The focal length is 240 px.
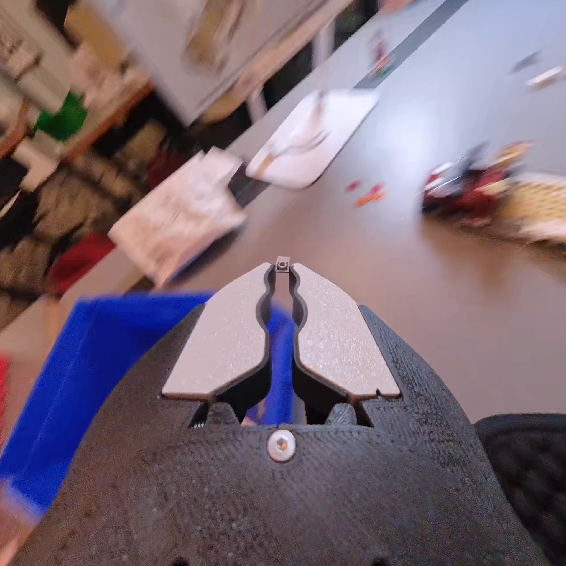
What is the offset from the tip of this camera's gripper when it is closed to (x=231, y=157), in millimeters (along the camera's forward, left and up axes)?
(377, 112, 266)

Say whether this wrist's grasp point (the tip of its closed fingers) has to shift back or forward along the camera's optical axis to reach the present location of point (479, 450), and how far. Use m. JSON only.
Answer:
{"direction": "back", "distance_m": 0.091}

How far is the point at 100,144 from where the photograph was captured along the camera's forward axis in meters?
1.287

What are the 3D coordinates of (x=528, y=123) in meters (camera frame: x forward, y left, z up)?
(0.296, -0.306, 0.199)

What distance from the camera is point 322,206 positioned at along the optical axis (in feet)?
1.199

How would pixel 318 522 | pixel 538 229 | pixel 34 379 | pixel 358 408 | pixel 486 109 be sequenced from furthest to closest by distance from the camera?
pixel 34 379 → pixel 486 109 → pixel 538 229 → pixel 358 408 → pixel 318 522

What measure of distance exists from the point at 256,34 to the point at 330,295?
0.341 metres

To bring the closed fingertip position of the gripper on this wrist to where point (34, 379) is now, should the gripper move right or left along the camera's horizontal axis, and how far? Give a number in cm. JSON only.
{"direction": "left", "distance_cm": 43.2}

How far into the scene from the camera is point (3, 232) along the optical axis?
1648 mm

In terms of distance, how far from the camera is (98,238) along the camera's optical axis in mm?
1660

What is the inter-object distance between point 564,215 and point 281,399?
31.5cm

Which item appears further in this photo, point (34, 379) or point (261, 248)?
point (34, 379)

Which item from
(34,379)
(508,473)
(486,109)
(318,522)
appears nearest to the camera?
(318,522)

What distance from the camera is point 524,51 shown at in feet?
1.130

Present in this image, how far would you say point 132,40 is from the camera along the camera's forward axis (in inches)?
8.97

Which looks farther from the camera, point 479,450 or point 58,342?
point 58,342

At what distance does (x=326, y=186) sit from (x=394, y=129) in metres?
0.138

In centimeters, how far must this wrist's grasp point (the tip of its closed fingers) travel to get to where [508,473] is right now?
22.1

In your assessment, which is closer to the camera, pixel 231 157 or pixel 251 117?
pixel 231 157

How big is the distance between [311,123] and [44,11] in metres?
2.148

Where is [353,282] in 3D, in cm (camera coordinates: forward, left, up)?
(29.6, -8.7, 0.1)

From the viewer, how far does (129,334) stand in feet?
1.247

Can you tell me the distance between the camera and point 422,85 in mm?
395

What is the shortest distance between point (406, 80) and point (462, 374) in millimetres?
481

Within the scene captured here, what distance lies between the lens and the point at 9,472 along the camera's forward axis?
0.256m

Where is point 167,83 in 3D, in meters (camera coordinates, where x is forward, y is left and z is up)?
(0.255, 0.123, 0.214)

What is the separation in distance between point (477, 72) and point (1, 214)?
8.626ft
